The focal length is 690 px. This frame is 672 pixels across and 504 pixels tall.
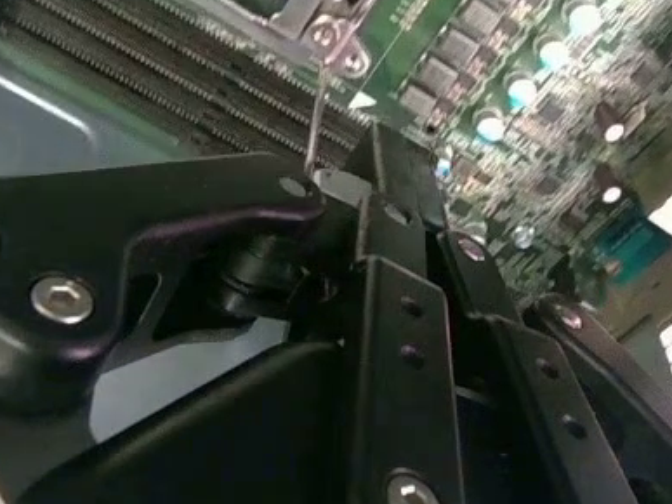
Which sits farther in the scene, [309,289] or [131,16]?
[131,16]

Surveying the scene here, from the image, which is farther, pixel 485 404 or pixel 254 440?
pixel 485 404

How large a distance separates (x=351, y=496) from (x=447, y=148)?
170 mm

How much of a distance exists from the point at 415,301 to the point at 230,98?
141 mm

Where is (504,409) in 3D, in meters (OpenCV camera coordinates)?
(0.022, 0.021, 0.093)

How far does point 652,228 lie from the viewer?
0.722 feet

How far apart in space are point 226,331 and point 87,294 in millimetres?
41

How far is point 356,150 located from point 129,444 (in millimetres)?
102

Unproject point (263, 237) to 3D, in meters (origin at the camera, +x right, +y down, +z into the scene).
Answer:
(-0.011, -0.002, 0.109)

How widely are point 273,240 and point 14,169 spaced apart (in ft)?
0.41

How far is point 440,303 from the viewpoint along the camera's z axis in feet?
0.33

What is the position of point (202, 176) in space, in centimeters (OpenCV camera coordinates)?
(-2.0, -1.1, 10.4)

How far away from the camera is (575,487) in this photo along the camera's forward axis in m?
0.08

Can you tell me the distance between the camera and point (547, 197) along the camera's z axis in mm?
228

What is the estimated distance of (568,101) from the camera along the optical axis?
206 millimetres

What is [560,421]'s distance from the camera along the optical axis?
0.09m

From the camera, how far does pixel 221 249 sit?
10.8 cm

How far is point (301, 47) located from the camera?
0.20 m

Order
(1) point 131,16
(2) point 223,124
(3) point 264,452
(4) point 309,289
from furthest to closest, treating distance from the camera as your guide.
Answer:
(2) point 223,124 → (1) point 131,16 → (4) point 309,289 → (3) point 264,452

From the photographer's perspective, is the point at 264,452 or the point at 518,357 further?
the point at 518,357

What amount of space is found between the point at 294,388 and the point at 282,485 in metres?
0.01

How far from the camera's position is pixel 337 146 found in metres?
0.22

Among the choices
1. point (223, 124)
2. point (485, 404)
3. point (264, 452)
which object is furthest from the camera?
point (223, 124)
